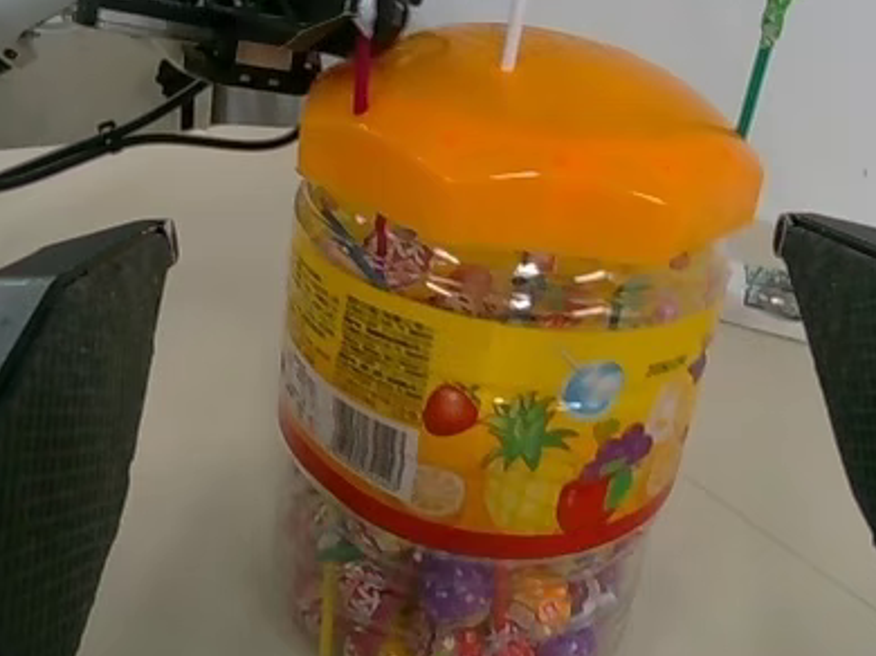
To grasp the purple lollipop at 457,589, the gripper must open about 2.2 cm.
